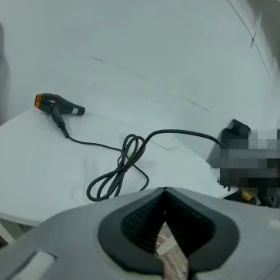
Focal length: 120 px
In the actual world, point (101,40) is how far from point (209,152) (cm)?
142.7 centimetres
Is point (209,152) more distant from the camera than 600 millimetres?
yes
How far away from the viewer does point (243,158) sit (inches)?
4.6 inches
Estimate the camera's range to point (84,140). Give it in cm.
41.5 centimetres
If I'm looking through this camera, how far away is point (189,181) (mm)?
382 millimetres
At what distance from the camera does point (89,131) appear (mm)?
484 millimetres
